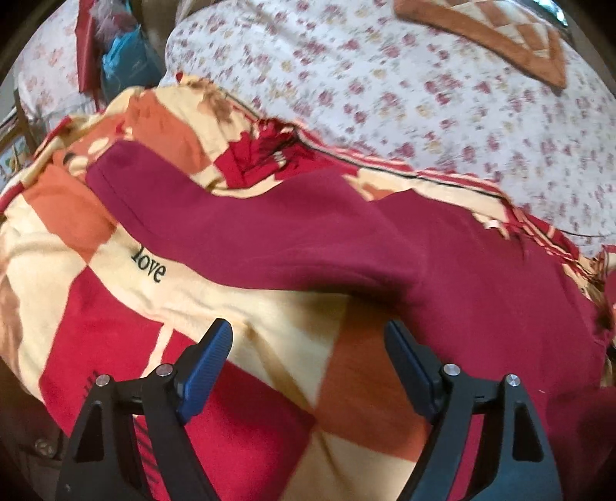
**Question:** What is the distance between the point at (164, 376) and the floral bedsheet seen at (424, 96), measured point to point? Reply in plain English.
**Answer:** They're about 455 mm apart.

**Question:** Give the pixel coordinates of a maroon fleece garment.
**Answer:** (347, 239)

